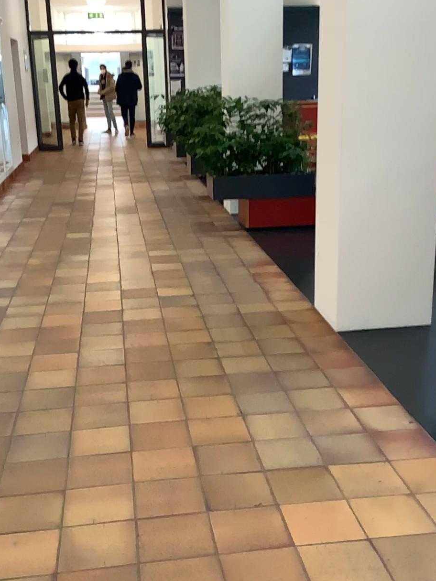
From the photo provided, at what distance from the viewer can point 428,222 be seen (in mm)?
4441

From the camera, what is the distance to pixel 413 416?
3.41 meters

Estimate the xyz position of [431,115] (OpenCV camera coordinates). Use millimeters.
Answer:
(1199, -983, 4273)

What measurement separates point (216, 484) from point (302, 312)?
84.6 inches

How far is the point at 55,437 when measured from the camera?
324cm

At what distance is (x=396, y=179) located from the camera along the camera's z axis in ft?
14.1

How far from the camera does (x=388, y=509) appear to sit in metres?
2.66

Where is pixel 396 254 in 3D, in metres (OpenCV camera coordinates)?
(1.04, -0.21, 4.44)

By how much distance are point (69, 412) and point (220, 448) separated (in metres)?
0.78

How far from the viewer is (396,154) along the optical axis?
4.27 meters

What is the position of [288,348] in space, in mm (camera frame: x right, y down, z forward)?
(391, 322, 4241)

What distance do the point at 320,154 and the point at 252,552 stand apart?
8.14ft

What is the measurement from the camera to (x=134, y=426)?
3315 millimetres

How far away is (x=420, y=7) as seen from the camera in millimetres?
4063

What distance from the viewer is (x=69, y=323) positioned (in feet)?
15.4
